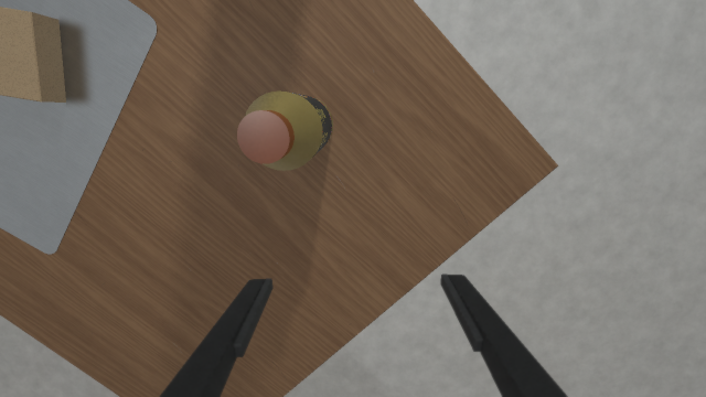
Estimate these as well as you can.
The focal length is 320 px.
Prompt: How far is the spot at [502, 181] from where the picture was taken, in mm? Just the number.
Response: 318

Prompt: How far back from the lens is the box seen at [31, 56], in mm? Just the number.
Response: 276

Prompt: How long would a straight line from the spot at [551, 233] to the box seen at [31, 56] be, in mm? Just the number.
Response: 1477

